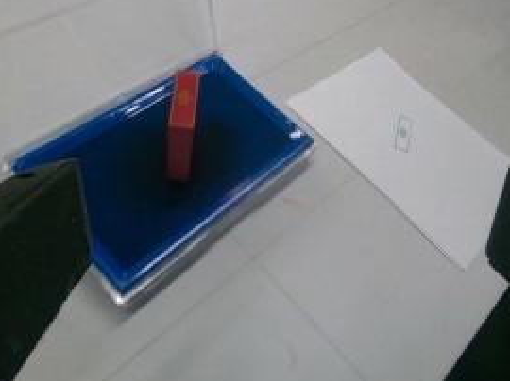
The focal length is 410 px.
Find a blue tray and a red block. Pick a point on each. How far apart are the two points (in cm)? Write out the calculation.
Blue tray: at (155, 217), depth ≈ 19.2 cm
Red block: at (186, 78), depth ≈ 18.2 cm
Gap across the image ≈ 6.4 cm
Depth gap = 19.2 − 18.2 = 1.0 cm
Straight-line distance = √(gap across the image² + depth gap²) = √(6.4² + 1.0²) = 6.5 cm
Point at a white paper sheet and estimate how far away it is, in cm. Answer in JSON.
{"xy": [420, 153], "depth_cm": 26.9}
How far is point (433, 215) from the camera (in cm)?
24.7
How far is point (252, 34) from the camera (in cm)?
28.8
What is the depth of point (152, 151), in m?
0.209
